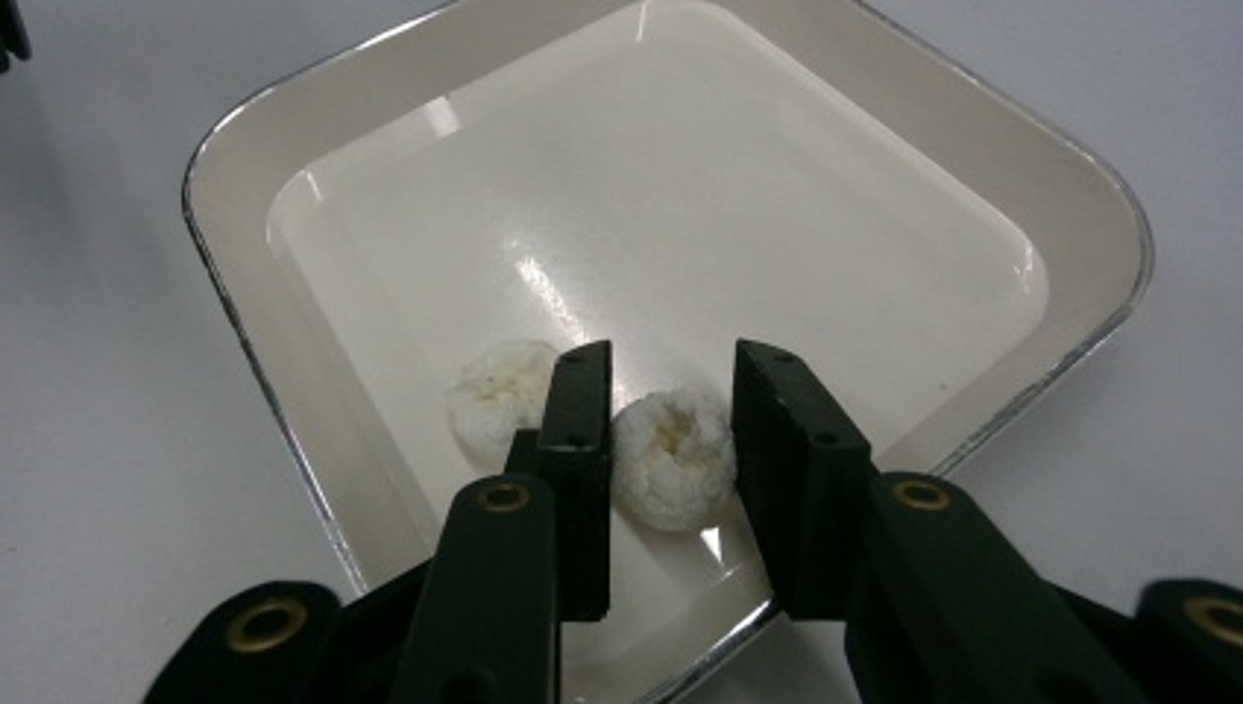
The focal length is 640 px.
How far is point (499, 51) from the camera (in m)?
0.167
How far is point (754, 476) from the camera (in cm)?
8.4
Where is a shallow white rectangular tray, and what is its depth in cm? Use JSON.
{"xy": [669, 177], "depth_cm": 14.7}
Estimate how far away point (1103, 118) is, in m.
0.152
